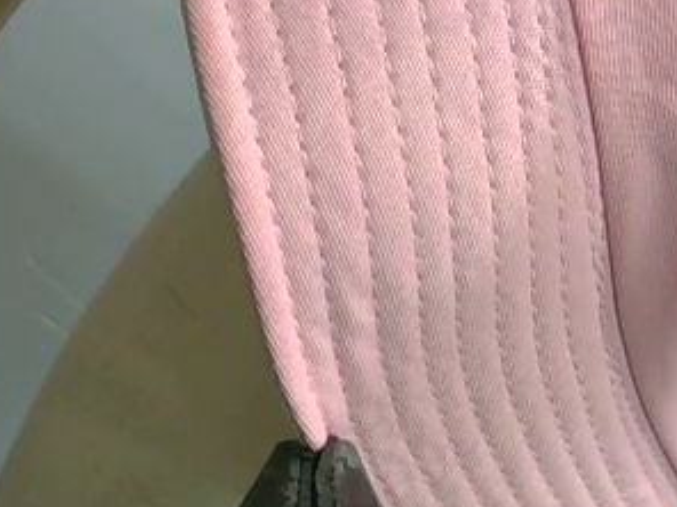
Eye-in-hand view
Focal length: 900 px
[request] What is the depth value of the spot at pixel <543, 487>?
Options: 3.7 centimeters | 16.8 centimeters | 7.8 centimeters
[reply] 16.8 centimeters
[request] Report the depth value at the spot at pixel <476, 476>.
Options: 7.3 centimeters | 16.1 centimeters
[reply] 16.1 centimeters
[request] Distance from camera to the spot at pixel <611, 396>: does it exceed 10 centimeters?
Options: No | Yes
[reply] Yes
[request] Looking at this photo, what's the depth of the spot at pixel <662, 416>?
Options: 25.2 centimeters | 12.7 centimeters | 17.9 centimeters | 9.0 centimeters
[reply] 17.9 centimeters
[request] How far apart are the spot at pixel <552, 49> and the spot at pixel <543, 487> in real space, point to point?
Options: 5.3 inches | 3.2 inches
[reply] 3.2 inches
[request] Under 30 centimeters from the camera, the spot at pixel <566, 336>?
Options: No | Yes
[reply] Yes
